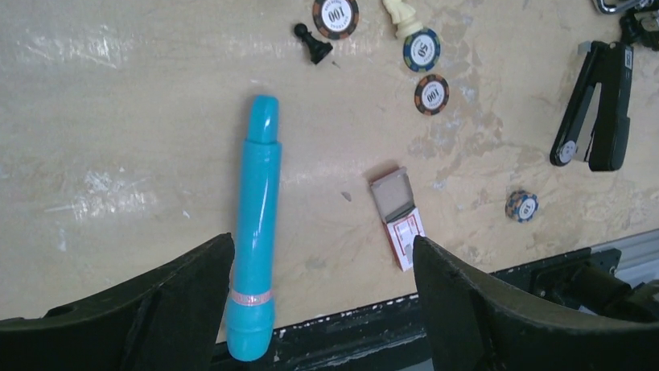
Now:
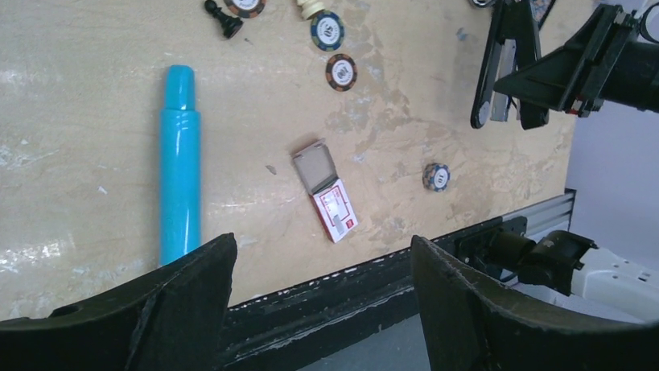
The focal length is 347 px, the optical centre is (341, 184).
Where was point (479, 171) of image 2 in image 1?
[572, 199]
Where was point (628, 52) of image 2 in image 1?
moved
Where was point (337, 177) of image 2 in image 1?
[414, 206]
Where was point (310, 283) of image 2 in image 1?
[374, 307]
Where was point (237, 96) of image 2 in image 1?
[319, 123]
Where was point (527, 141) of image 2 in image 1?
[636, 166]
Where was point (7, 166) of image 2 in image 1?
[107, 191]
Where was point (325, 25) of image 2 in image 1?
[420, 44]
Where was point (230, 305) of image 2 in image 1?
[292, 322]
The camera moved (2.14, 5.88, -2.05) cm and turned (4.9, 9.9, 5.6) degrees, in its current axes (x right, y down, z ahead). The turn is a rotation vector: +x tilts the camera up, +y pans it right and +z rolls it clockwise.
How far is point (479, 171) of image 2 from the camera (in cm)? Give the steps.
In image 1: (572, 199)
Lens distortion: small
Corrected for the turn = (572, 199) rotated by (-4.9, -9.9, -5.6) degrees = (496, 208)
Parallax in y = 208 - 171 = 37 px
Pixels from centre = 208 - 184 = 24 px
Depth = (focal length * move down - pixels from centre * move ahead) / parallax = (347 * 5.88 - 24 * (-2.05)) / 37 = (2040.36 - (-49.2)) / 37 = 2089.56 / 37 = 56.5 cm
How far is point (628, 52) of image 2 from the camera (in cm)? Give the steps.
In image 1: it moved, so can't triangulate
Estimated depth: about 31.3 cm
